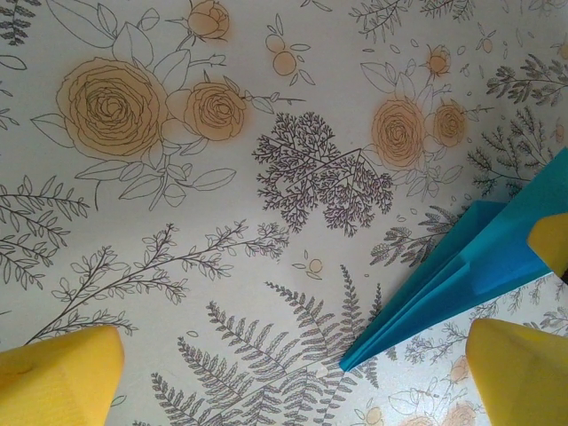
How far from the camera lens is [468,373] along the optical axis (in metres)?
0.233

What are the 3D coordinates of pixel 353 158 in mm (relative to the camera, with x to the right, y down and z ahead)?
(36, -30, 187)

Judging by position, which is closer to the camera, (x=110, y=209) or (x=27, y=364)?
(x=27, y=364)

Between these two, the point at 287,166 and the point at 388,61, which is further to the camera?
the point at 388,61

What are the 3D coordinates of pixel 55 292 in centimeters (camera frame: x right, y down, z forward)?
(-9.0, 3.1, 13.3)

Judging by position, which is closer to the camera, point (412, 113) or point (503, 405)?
point (503, 405)

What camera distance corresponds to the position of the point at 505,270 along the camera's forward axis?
21.9 centimetres

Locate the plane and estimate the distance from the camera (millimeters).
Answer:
(461,275), 214 millimeters

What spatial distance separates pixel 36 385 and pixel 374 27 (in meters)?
0.208

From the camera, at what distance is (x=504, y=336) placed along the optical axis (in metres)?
0.079

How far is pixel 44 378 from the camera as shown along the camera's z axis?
67 mm

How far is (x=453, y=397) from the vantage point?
0.229 m

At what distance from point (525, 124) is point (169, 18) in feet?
0.808

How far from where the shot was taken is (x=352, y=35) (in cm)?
18.4

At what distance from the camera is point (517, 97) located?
24.3cm

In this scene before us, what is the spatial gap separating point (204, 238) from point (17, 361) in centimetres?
8.8

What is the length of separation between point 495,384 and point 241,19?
16.8cm

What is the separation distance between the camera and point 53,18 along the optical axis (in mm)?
129
